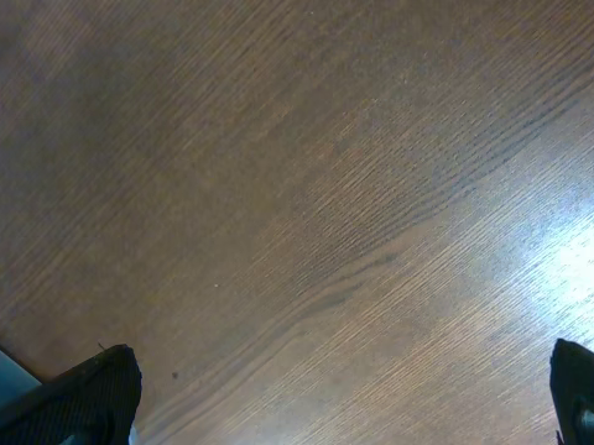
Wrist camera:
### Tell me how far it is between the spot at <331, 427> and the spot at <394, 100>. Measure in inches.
~11 in

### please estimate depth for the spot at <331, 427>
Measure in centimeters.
~34 cm

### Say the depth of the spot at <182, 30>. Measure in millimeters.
~297 mm

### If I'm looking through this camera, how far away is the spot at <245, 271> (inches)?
~13 in

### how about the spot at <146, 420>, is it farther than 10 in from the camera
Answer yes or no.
yes

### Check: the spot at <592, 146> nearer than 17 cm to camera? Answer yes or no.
no

